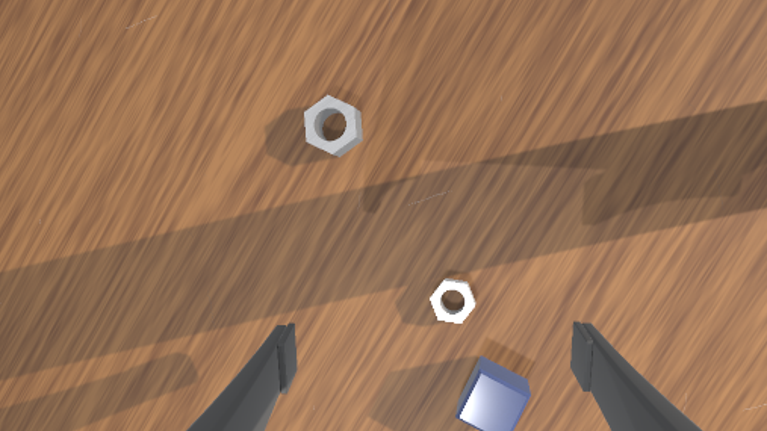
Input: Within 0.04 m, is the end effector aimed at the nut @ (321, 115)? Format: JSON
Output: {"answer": false}
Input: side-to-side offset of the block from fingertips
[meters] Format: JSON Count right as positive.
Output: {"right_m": 0.029}
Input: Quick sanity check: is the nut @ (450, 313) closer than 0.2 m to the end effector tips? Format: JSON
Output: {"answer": true}
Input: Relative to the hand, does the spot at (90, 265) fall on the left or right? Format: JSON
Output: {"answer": "left"}
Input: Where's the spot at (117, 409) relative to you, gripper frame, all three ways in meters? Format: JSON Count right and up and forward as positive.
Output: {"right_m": -0.170, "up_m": -0.093, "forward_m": 0.106}
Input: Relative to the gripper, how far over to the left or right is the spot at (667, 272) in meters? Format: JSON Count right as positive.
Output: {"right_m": 0.115}
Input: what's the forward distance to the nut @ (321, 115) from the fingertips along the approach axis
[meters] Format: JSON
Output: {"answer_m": 0.119}
